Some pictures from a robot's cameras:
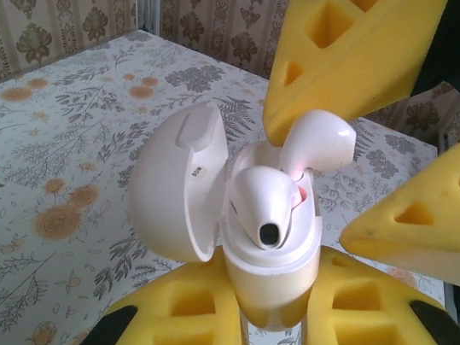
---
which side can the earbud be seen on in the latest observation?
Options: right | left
right
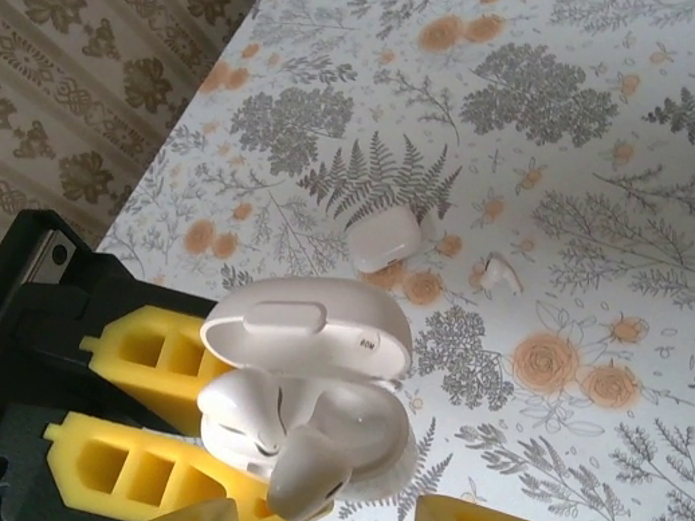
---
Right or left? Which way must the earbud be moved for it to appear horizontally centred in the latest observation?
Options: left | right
right
